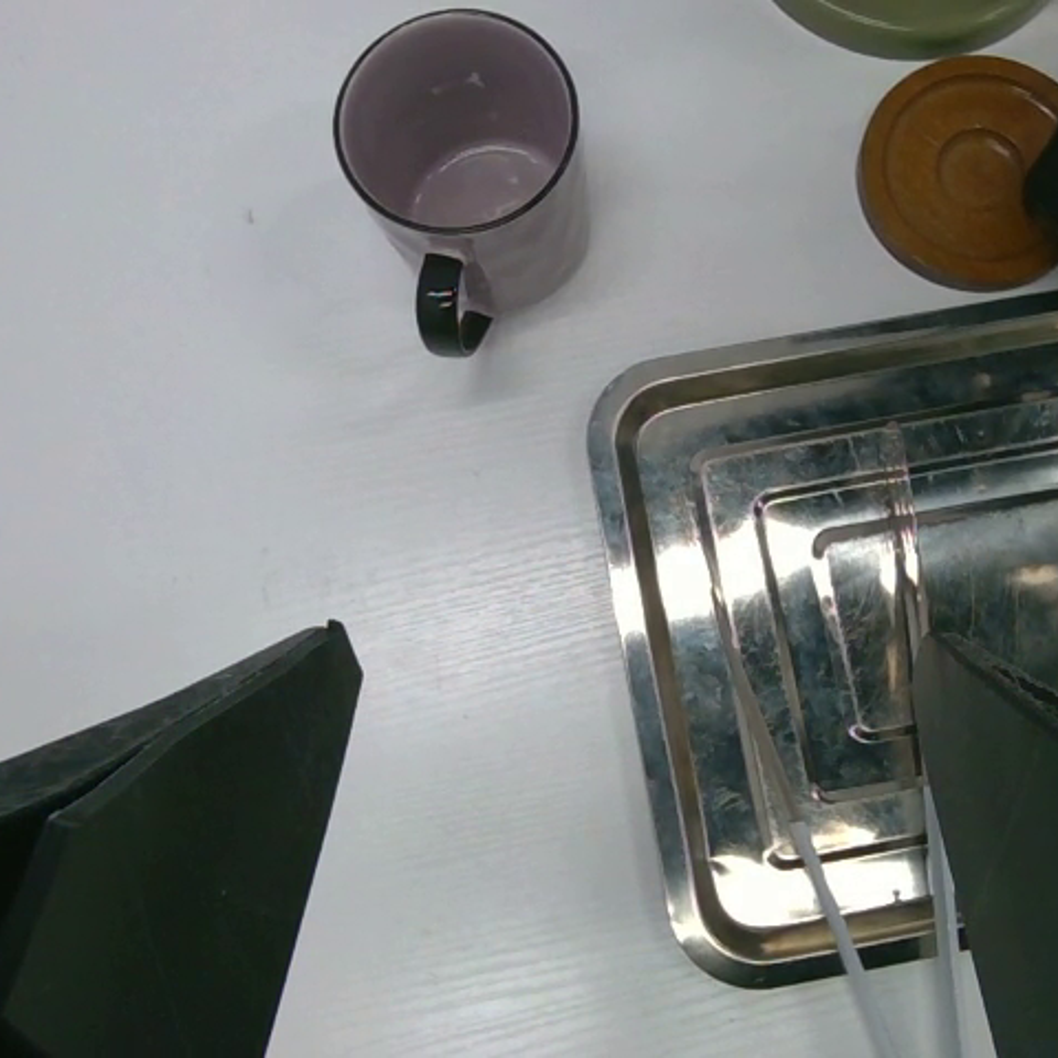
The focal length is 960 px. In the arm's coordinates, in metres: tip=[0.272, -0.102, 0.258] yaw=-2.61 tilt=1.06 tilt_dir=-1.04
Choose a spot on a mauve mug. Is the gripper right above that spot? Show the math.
Mauve mug: pixel (457, 100)
Spot straight below the gripper: (661, 681)
Error right in the picture ≈ -0.083 m
Error up in the picture ≈ 0.230 m
Picture right, in the arm's axes = (cos(yaw), sin(yaw)) = (cos(-2.61), sin(-2.61)) = (-0.862, -0.507)
Picture up, in the arm's axes = (-sin(yaw), cos(yaw)) = (0.507, -0.862)
Move = error right × picture right + error up × picture up = -0.083 × (-0.862, -0.507) + 0.230 × (0.507, -0.862) = (0.188, -0.156) m
New position = tip + move = (0.272, -0.102) + (0.188, -0.156) = (0.460, -0.258) m
Length of the move = √(0.188² + (-0.156)²) = 0.244 m
Lined up (within 0.02 m)? 0.244 ≥ 0.02, so no
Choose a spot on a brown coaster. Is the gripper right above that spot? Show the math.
Brown coaster: pixel (962, 126)
Spot straight below the gripper: (661, 681)
Error right in the picture ≈ 0.132 m
Error up in the picture ≈ 0.245 m
Picture right, in the arm's axes = (cos(yaw), sin(yaw)) = (cos(-2.61), sin(-2.61)) = (-0.862, -0.507)
Picture up, in the arm's axes = (-sin(yaw), cos(yaw)) = (0.507, -0.862)
Move = error right × picture right + error up × picture up = 0.132 × (-0.862, -0.507) + 0.245 × (0.507, -0.862) = (0.010, -0.278) m
New position = tip + move = (0.272, -0.102) + (0.010, -0.278) = (0.282, -0.380) m
Length of the move = √(0.010² + (-0.278)²) = 0.278 m
Lined up (within 0.02 m)? 0.278 ≥ 0.02, so no
